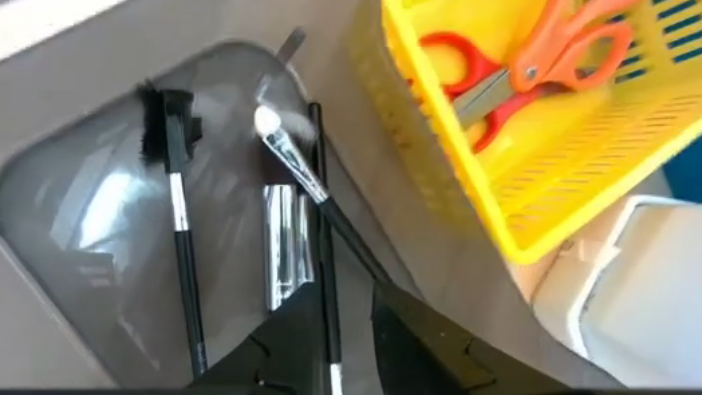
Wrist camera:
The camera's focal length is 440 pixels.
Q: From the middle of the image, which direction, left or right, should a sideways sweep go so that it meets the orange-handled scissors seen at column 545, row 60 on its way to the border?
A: Right.
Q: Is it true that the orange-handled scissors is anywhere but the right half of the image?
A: No.
